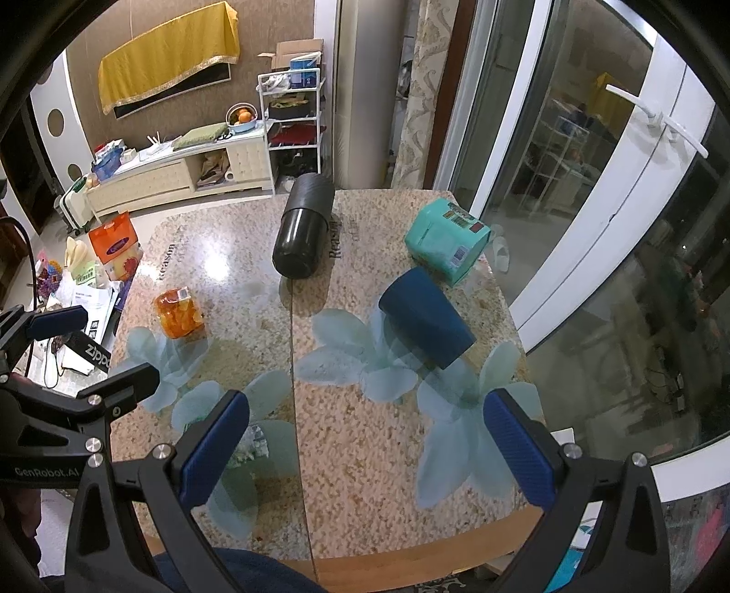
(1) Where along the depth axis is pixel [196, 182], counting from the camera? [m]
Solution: 1.56 meters
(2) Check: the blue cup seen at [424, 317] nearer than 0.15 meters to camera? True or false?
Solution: false
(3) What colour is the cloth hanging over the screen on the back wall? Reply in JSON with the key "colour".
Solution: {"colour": "yellow"}
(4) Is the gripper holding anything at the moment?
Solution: No, the gripper's jaws are open and not holding anything.
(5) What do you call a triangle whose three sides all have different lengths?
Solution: A triangle with three sides of different lengths is called a scalene triangle.
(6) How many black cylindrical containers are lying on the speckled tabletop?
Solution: Just one
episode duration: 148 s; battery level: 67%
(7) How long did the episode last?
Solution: The episode lasted 148 seconds.
